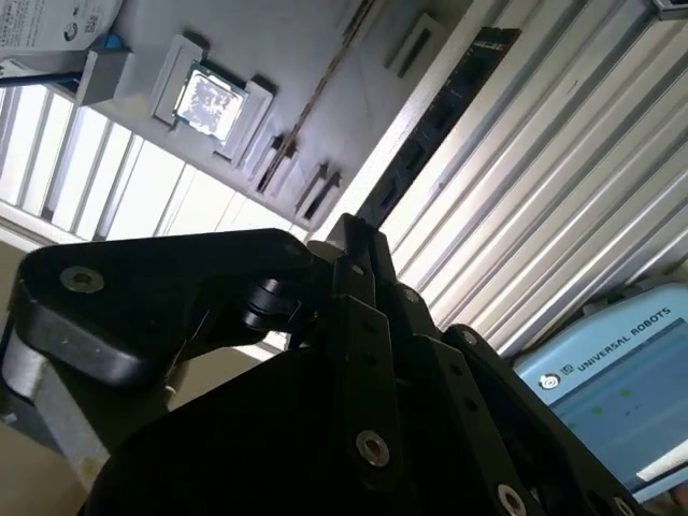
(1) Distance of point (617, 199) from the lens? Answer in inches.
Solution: 12.1in.
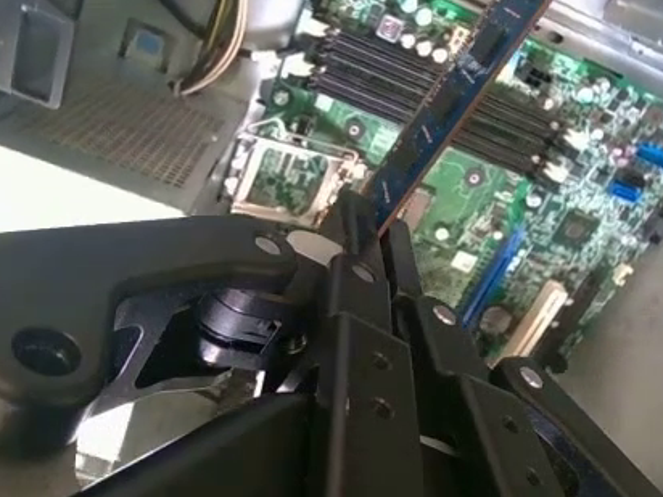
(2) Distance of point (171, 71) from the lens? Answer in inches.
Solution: 13.8in.
